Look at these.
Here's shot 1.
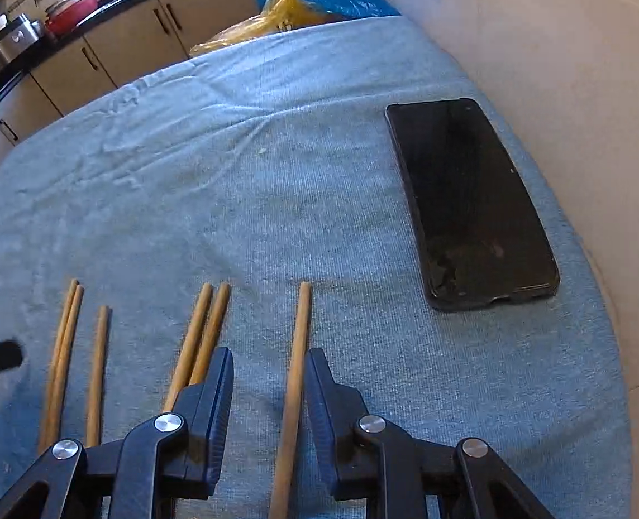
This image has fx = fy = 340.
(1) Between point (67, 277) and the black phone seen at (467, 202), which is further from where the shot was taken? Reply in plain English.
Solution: I'd go with point (67, 277).
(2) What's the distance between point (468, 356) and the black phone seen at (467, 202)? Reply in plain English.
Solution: Estimated: 8.8 cm.
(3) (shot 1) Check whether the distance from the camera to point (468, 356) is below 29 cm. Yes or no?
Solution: Yes
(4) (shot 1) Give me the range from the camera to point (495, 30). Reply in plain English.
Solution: Depth: 31.9 cm.
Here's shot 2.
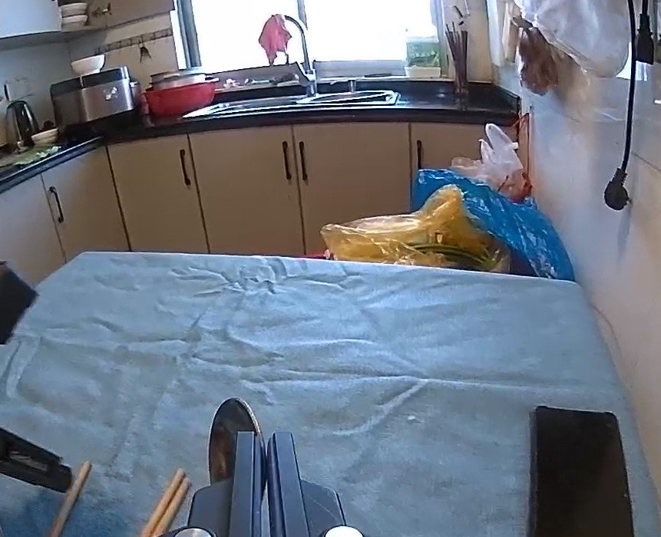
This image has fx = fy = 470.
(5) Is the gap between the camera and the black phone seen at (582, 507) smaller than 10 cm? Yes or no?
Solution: No
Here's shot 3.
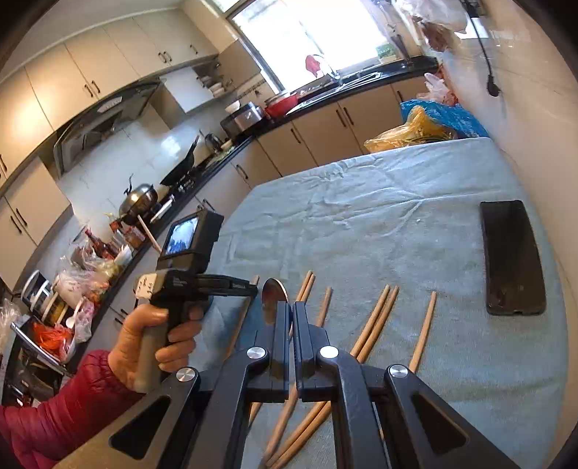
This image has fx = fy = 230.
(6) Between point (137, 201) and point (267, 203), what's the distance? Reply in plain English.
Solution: Straight line: 98.0 cm.
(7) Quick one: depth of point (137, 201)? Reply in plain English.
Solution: Its depth is about 109.8 cm.
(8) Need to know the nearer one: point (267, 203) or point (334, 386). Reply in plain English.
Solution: Point (334, 386) is nearer the lens.
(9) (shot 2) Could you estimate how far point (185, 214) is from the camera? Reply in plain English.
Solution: Depth: 167.2 cm.
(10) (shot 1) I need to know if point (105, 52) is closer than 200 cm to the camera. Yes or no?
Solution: Yes
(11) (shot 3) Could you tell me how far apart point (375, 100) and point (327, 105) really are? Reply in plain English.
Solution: Close to 30.9 cm.
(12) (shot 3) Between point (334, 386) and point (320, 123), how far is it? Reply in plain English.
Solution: I'd say 156.8 cm.
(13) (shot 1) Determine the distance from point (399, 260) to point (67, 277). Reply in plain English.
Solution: Around 24.1 cm.
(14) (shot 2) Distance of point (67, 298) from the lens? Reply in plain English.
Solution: Roughly 53.8 cm.
